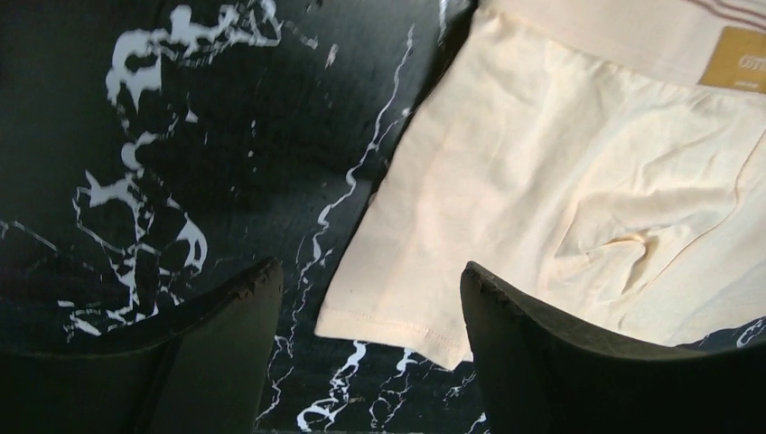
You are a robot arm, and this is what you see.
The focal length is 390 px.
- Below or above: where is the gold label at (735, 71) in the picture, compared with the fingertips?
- Above
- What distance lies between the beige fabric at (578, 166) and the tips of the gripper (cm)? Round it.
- 12 cm
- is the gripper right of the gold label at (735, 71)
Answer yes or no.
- No
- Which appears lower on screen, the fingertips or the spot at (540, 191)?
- The fingertips
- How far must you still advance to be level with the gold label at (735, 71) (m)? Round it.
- 0.09 m
